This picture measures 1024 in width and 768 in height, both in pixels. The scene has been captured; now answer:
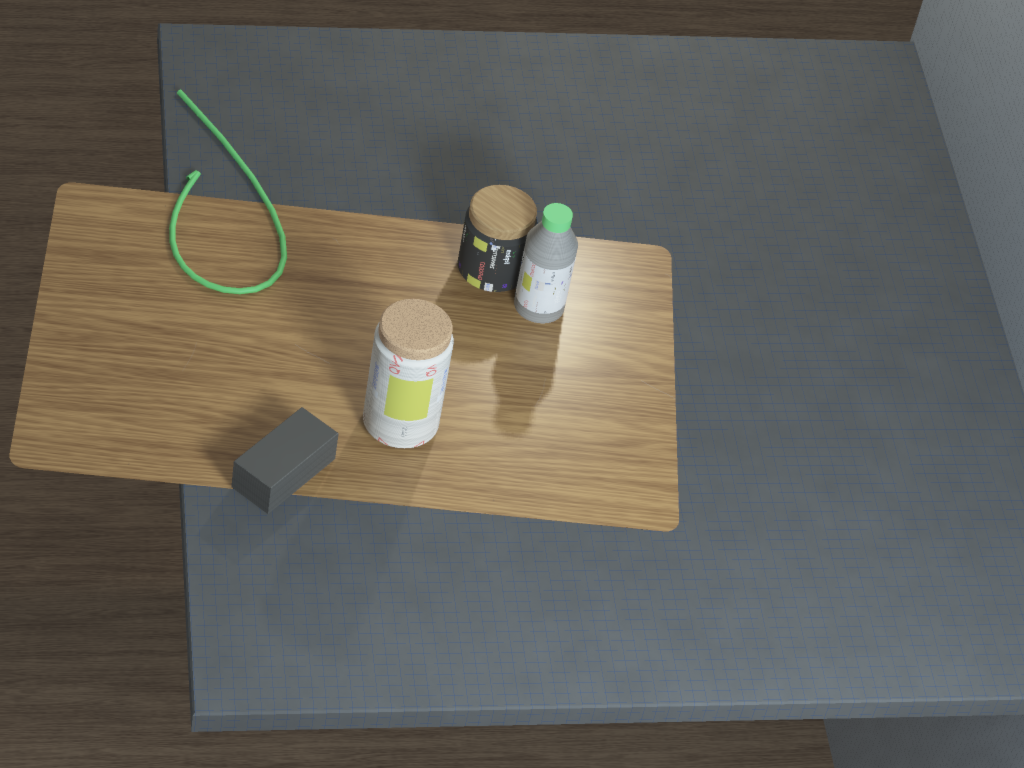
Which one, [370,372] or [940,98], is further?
[940,98]

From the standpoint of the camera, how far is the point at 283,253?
2931mm

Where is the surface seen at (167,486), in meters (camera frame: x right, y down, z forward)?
(-0.468, 0.139, 3.789)

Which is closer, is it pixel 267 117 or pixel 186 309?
pixel 186 309

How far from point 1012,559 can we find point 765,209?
51.9 cm

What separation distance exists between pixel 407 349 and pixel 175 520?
1154mm

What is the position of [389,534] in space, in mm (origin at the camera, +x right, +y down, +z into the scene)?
(-119, 146, 2709)

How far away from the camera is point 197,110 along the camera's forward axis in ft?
10.032

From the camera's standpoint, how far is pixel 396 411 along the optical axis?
273.6 centimetres

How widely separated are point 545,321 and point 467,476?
0.763ft

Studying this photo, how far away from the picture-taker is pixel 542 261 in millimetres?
2856

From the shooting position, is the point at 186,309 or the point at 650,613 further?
the point at 186,309

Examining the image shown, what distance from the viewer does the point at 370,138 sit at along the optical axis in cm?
307.5

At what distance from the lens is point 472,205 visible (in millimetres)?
2891

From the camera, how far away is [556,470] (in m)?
2.791

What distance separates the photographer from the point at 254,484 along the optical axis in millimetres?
2690

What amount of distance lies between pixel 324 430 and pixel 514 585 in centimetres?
24.2

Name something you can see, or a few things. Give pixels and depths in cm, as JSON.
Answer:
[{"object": "block", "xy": [284, 460], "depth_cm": 269.9}]
